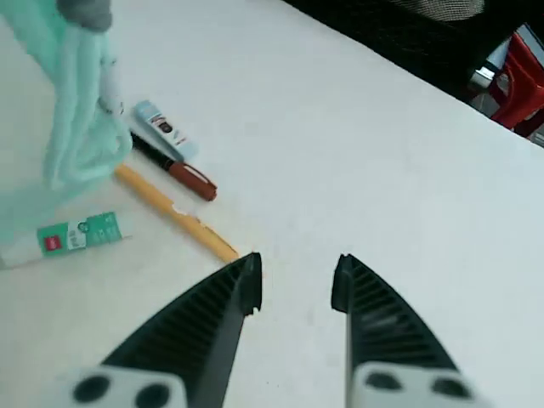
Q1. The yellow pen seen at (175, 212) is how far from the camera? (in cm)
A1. 29.4 cm

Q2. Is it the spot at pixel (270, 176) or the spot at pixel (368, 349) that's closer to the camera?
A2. the spot at pixel (368, 349)

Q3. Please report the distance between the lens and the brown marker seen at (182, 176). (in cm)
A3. 30.3 cm

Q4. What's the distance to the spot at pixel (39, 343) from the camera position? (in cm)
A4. 23.8 cm

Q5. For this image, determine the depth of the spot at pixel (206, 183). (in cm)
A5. 30.6 cm

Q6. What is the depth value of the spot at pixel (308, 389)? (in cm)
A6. 26.7 cm

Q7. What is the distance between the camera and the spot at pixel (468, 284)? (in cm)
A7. 33.4 cm

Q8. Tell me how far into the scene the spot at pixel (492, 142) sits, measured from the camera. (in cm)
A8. 41.2 cm

